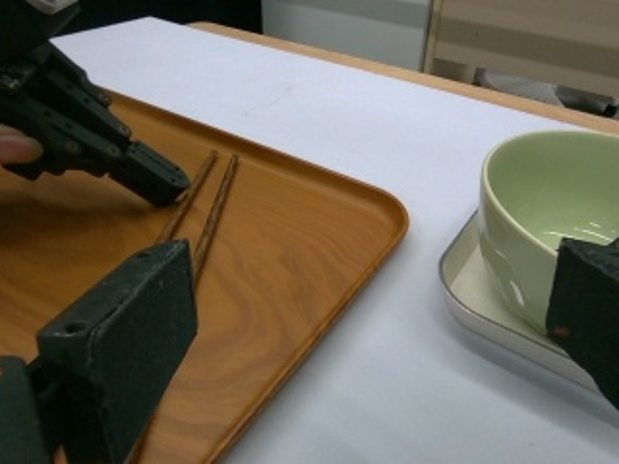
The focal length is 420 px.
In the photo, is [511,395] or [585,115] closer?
[511,395]

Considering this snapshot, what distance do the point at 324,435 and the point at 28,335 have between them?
0.14m

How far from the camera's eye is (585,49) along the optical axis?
3.732ft

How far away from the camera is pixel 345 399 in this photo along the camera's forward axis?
0.17 m

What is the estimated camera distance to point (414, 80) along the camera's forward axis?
20.13 inches

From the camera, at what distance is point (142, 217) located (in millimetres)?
263

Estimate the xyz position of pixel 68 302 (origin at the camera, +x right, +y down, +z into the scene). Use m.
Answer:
(-0.116, 0.034, 0.210)

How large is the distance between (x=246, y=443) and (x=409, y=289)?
0.11m

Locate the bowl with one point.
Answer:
(525, 223)

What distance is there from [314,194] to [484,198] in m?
0.13

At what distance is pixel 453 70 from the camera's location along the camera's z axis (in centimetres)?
156.1

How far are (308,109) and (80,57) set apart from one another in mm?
307

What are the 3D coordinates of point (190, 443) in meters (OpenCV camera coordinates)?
(-0.043, 0.078, 0.157)

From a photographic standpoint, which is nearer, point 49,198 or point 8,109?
point 8,109

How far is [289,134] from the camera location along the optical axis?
1.164 ft

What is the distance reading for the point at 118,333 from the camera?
0.07m

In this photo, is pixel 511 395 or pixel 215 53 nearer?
pixel 511 395

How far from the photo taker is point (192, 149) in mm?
328
